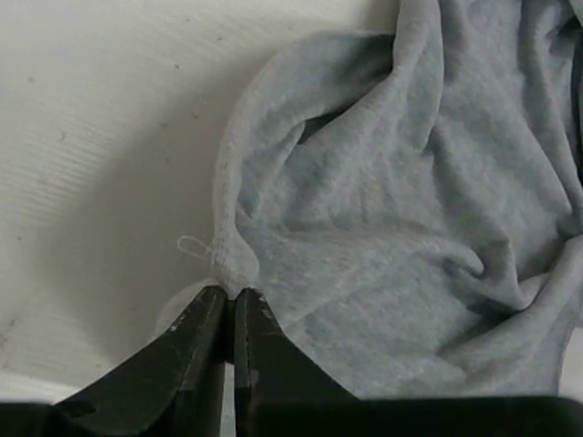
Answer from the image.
1. Which is closer: pixel (x=11, y=82), pixel (x=552, y=424)?
Measured from the camera, the closer of pixel (x=11, y=82) and pixel (x=552, y=424) is pixel (x=552, y=424).
2. Could you tell me how far apart pixel (x=3, y=73) and pixel (x=553, y=340) really are (inches)?
The real-world distance between pixel (x=3, y=73) and pixel (x=553, y=340) is approximately 15.0 in.
3. What's the camera depth reading for pixel (x=360, y=305) (inches)?
Pixel (x=360, y=305) lies at roughly 12.6 in from the camera.
4. Depth reading at pixel (x=54, y=287) (inches)?
Pixel (x=54, y=287) is at a depth of 9.1 in.
5. Camera-to-pixel (x=254, y=236) range (inches)?
The picture puts pixel (x=254, y=236) at a depth of 10.9 in.
6. Give me the depth of pixel (x=3, y=73). Report lengths in inches.
As far as I can tell, pixel (x=3, y=73) is 8.9 in from the camera.
